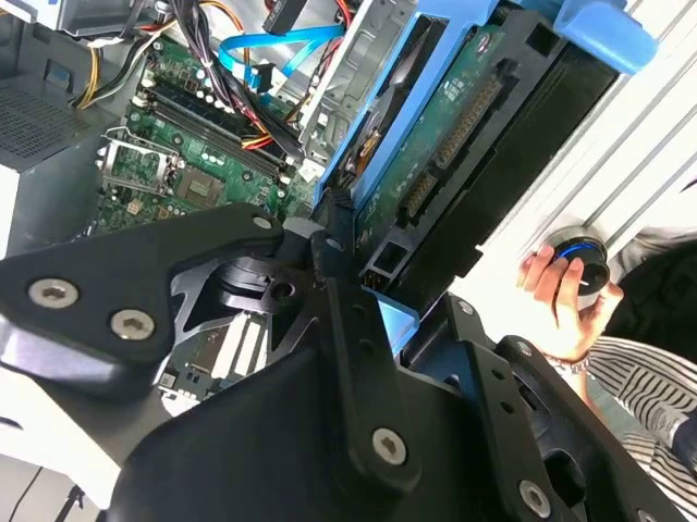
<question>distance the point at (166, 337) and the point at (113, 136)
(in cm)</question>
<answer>41.1 centimetres.</answer>
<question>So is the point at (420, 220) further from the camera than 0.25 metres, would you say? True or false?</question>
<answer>False.</answer>
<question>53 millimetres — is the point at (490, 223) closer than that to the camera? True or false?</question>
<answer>False.</answer>
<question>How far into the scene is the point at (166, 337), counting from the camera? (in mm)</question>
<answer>67 millimetres.</answer>
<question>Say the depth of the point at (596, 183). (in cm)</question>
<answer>45.8 centimetres.</answer>
